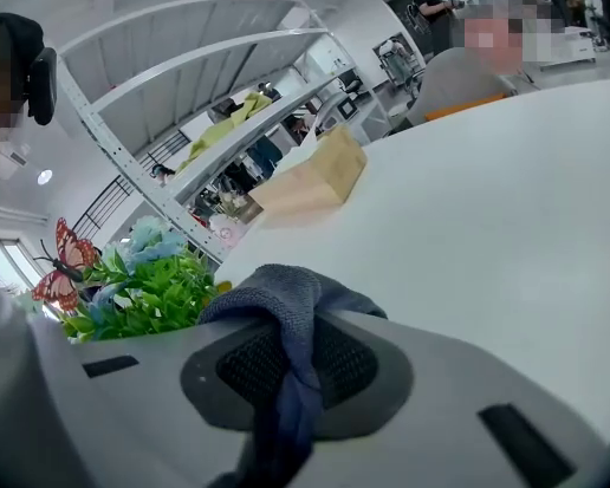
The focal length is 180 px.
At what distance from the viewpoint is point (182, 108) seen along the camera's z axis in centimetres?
77.3

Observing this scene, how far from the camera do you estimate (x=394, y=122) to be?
143.5cm

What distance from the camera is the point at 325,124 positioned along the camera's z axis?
1.336m

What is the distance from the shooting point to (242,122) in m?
0.636

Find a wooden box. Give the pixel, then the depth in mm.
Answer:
(317,186), 240 mm

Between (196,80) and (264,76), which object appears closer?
(196,80)

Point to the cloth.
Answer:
(291, 319)

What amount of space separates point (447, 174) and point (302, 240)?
20.1 cm

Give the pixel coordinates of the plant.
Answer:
(148, 291)

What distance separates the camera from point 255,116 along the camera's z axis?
630mm

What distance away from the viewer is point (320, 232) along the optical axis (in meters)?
0.242

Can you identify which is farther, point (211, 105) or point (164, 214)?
point (211, 105)

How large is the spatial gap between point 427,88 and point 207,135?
1.063 m

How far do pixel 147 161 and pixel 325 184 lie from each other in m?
7.706

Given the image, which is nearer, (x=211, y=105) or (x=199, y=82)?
(x=199, y=82)

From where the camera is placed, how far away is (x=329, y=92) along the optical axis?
1604 mm

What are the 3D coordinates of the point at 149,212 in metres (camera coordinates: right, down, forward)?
(-5.461, -0.972, 5.011)

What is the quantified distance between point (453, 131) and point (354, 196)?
173 mm

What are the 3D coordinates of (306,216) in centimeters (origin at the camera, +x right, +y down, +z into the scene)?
(0.3, -4.6, 29.9)

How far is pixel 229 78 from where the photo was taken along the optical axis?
862mm
